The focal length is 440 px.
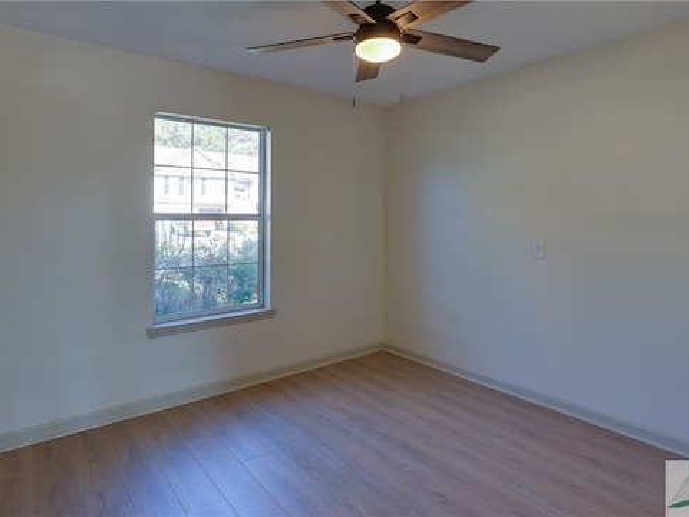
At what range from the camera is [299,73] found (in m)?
3.31

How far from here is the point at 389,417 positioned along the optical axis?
3010mm

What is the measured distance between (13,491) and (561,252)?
11.3 feet

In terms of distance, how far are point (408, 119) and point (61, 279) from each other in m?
3.06

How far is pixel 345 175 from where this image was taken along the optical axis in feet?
13.4

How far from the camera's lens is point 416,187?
13.4 feet

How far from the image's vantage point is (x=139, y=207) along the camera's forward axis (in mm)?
2952

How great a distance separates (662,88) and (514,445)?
7.36ft

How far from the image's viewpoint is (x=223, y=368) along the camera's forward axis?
3.38 metres

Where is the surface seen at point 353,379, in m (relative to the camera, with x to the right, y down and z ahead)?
(0.08, 1.01, 3.68)

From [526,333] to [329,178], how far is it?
2063 millimetres

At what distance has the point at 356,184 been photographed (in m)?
4.19

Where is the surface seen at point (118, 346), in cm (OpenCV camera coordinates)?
(-149, 58, 291)

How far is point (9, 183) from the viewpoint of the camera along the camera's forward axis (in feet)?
8.17

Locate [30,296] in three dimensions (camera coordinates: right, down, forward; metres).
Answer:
(-1.84, 0.22, 2.58)

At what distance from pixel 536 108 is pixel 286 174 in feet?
6.37

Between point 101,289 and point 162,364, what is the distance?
670 millimetres

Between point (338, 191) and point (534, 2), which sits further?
point (338, 191)

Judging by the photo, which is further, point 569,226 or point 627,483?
point 569,226

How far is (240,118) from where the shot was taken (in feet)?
11.0

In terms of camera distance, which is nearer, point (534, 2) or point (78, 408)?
point (534, 2)

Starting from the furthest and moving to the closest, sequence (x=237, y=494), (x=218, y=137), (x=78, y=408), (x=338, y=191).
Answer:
(x=338, y=191), (x=218, y=137), (x=78, y=408), (x=237, y=494)

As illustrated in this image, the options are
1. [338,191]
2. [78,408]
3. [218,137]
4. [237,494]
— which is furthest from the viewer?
[338,191]
